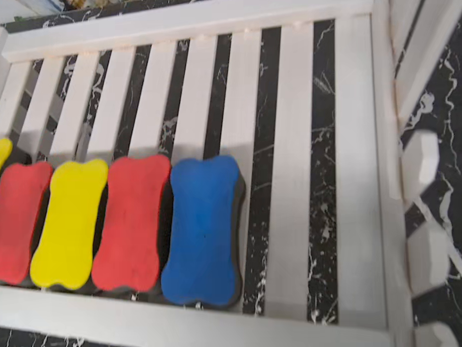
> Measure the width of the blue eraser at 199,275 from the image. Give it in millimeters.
32 mm
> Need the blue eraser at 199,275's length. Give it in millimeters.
66 mm
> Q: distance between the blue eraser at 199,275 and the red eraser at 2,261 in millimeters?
117 mm
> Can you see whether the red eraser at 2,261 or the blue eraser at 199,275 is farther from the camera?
the red eraser
